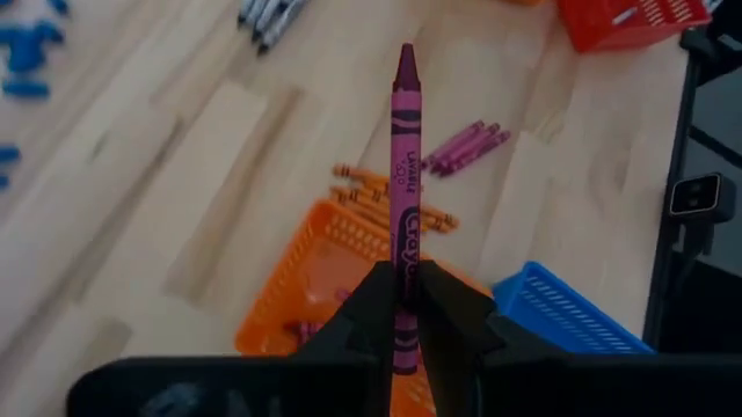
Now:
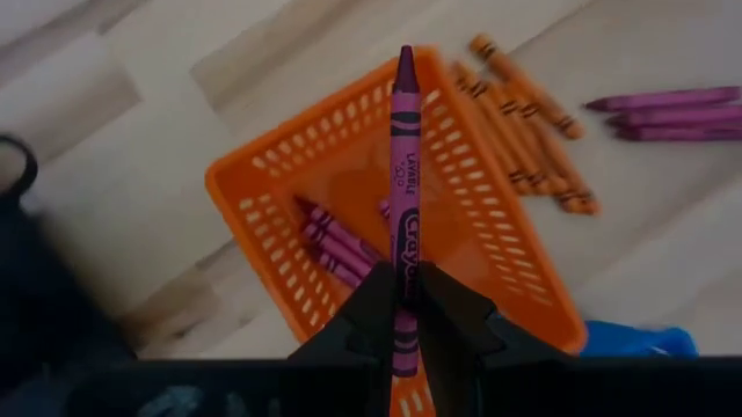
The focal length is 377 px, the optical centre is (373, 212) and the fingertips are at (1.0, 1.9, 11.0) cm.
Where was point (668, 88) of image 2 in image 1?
[450, 137]
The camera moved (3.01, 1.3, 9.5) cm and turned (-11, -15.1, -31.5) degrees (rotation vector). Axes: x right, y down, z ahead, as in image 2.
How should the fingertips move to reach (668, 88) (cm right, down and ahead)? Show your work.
Same point in image 1: (450, 137)
Lens distortion: small
With the camera's turn undone = (450, 137) rotated by (11, 15.1, 31.5) degrees = (619, 139)
Shift in y = 139 − 88 = 51 px
Pixels from centre = 139 − 212 = -73 px
Depth = (focal length × move down − pixels from centre × move ahead) ÷ shift = (377 × 1.3 − (-73) × 9.5) ÷ 51 = (490.1 − (-693.5)) ÷ 51 = 1183.6 ÷ 51 = 23.2 cm
Right of the camera ≈ 18.5 cm
Down from the camera ≈ -7.7 cm
Offset = (right, down, depth) − fingertips = (18.5, -7.7, 23.2) − (1.0, 1.9, 11.0) = (17.5, -9.6, 12.2) cm
Between the fingers? no
